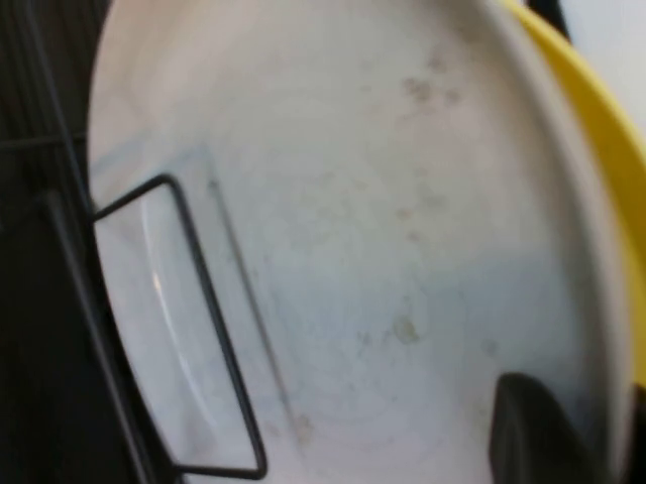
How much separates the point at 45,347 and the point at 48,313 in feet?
0.04

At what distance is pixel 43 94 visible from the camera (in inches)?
9.45

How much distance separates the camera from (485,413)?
13.5cm

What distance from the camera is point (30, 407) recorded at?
0.22 metres

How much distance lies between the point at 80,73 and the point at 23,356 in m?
0.11

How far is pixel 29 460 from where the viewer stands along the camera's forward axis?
21.5 centimetres

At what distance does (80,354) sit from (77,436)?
0.097 ft

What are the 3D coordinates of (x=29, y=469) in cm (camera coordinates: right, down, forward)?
(-9.9, 7.7, 21.4)

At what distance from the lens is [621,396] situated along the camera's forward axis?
0.334 feet

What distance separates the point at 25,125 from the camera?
0.769 ft

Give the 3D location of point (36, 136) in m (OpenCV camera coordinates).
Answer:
(-0.106, -0.043, 0.235)

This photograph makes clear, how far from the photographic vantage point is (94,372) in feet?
0.77

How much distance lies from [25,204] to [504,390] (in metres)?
0.19

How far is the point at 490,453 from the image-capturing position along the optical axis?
0.387ft

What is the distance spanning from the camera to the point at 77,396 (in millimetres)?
228

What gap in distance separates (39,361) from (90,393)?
2.2 centimetres

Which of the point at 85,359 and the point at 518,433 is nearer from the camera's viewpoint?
the point at 518,433

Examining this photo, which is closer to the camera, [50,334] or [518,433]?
[518,433]

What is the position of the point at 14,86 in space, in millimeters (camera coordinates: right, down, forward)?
(-115, -62, 235)
